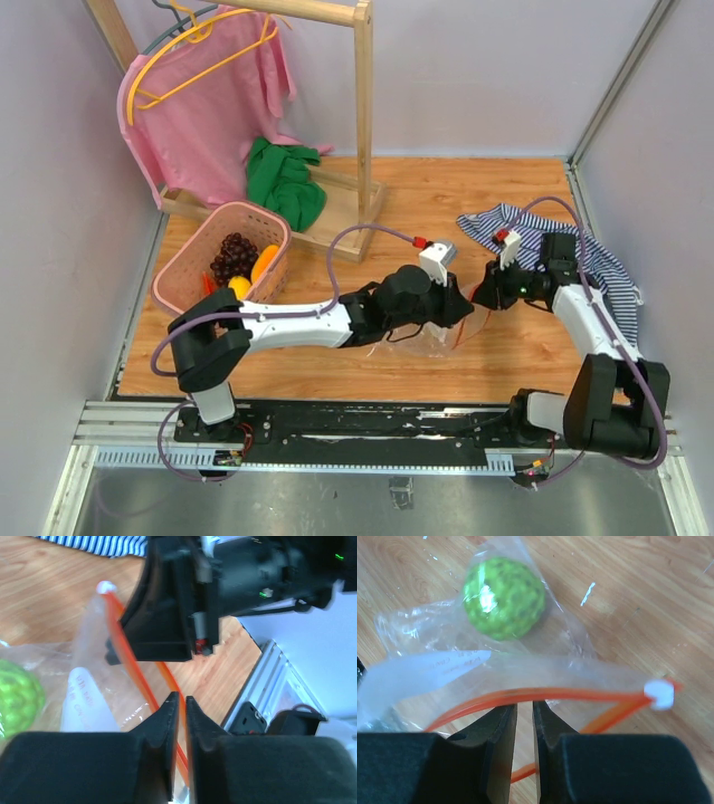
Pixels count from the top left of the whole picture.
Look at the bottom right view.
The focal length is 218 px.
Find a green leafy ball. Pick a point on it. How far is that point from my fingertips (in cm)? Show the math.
Where the fingertips would meet: pixel (524, 697), depth ≈ 14.9 cm
Green leafy ball: pixel (504, 597), depth ≈ 18.5 cm
Forward = object depth − fingertip depth = 18.5 − 14.9 = 3.6 cm
Right of the fingertips ≈ -1.9 cm
Down from the fingertips ≈ -8.0 cm
Straight-line distance = √(forward² + right² + down²) = √(3.6² + (-1.9)² + (-8.0)²) = 9.0 cm
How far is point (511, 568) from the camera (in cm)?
18.4
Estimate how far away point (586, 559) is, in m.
0.222
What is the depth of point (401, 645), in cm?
31.9
